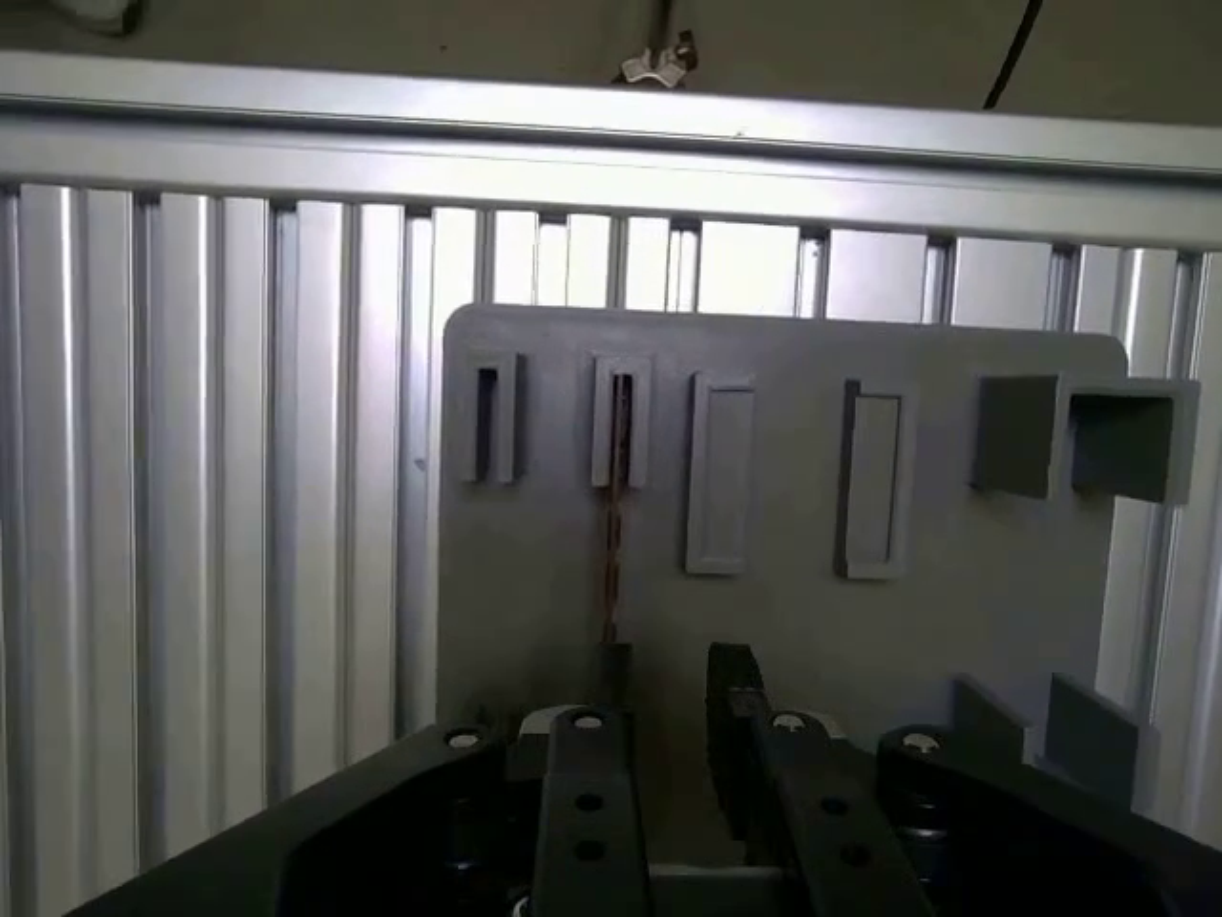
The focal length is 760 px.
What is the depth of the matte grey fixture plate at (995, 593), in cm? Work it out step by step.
Actual size ~ 20.5 cm
Edge pixels: (440, 565), (1102, 597)
Size in pixels = sqrt((1102 - 440)**2 + (597 - 565)**2) = 663 px
Depth = focal length * actual size / size in pixels = 760 * 20.5 / 663 = 23.5 cm
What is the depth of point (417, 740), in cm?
10.9
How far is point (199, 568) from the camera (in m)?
0.23
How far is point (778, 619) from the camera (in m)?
0.23
